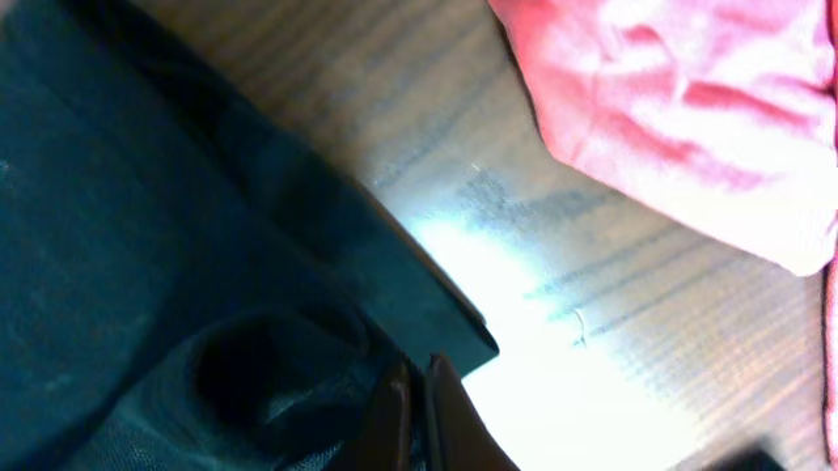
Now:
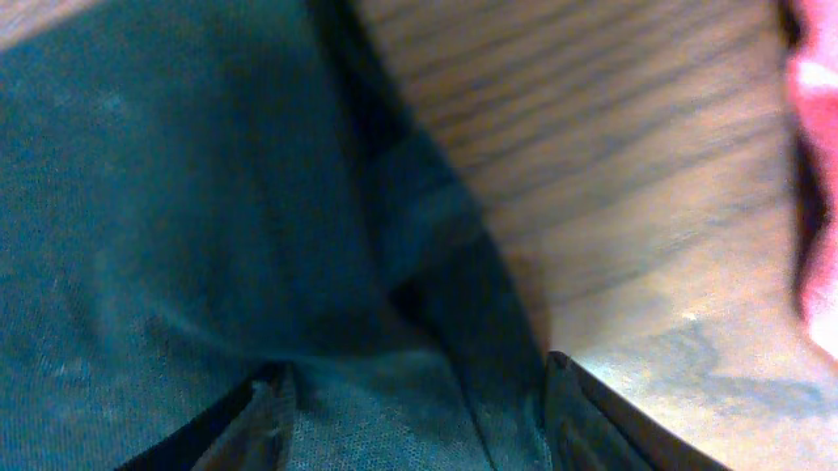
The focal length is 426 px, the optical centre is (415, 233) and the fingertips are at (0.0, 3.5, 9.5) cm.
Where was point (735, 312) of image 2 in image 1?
[505, 155]
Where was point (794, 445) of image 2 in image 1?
[578, 237]
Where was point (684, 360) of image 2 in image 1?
[484, 200]
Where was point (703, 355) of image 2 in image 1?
[496, 193]
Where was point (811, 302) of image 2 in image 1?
[545, 134]
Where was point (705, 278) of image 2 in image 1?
[476, 137]
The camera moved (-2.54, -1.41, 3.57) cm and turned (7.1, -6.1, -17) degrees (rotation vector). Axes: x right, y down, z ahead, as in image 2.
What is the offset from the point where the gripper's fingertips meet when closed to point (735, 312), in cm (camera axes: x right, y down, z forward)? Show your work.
Match in image 1: (505, 155)
Lens distortion: small
With the camera's turn undone = (505, 155) rotated by (-7.1, 6.1, 17) degrees = (563, 243)
Shift in x = 563 − 735 = -172 px
Pixels from centre = 563 − 415 = 148 px
Depth = (focal length × move right − pixels from centre × move ahead) / shift = (426 × (-2.54) − 148 × 3.57) / (-172) = (-1082.04 − 528.36) / (-172) = -1610.4 / (-172) = 9.4 cm
Right of the camera = (x − centre x) × depth / focal length = (735 − 415) × 9.4 / 426 = 7.1 cm
Down from the camera = (y − centre y) × depth / focal length = (312 − 233) × 9.4 / 426 = 1.7 cm
From the fingertips = (right, down, depth) − fingertips = (7.1, 1.7, 9.4) − (0.0, 3.5, 9.5) = (7.1, -1.8, -0.1) cm
Would closing now pinch that exact spot? no
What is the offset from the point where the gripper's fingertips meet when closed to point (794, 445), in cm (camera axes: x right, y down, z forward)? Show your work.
Match in image 1: (578, 237)
Lens distortion: small
With the camera's turn undone = (578, 237) rotated by (-7.1, 6.1, 17) degrees = (618, 349)
Shift in x = 618 − 794 = -176 px
Pixels from centre = 618 − 415 = 203 px
Depth = (focal length × move right − pixels from centre × move ahead) / shift = (426 × (-2.54) − 203 × 3.57) / (-176) = (-1082.04 − 724.71) / (-176) = -1806.75 / (-176) = 10.3 cm
Right of the camera = (x − centre x) × depth / focal length = (794 − 415) × 10.3 / 426 = 9.2 cm
Down from the camera = (y − centre y) × depth / focal length = (445 − 233) × 10.3 / 426 = 5.1 cm
From the fingertips = (right, down, depth) − fingertips = (9.2, 5.1, 10.3) − (0.0, 3.5, 9.5) = (9.2, 1.6, 0.8) cm
Would closing now pinch that exact spot? no
